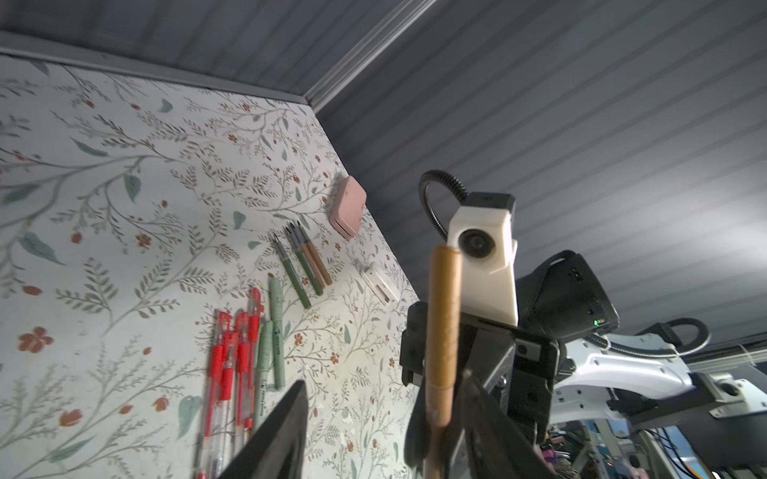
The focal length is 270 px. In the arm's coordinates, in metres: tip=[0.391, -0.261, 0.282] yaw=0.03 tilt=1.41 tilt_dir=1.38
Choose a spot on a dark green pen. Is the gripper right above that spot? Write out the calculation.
Dark green pen: at (278, 245)
Where the gripper would land: (114, 477)
Error right in the picture ≈ 0.048 m
Error up in the picture ≈ 0.266 m
Picture right, in the arm's axes = (cos(yaw), sin(yaw)) = (cos(0.03), sin(0.03)) = (1.000, 0.030)
Picture up, in the arm's axes = (-sin(yaw), cos(yaw)) = (-0.030, 1.000)
Move = error right · picture right + error up · picture up = 0.048 · (1.000, 0.030) + 0.266 · (-0.030, 1.000) = (0.040, 0.267) m
Goal = tip + move = (0.391, -0.261) + (0.040, 0.267) = (0.431, 0.006) m
Length of the move = √(0.040² + 0.267²) = 0.270 m
Lined up (within 0.02 m)? 0.270 ≥ 0.02, so no
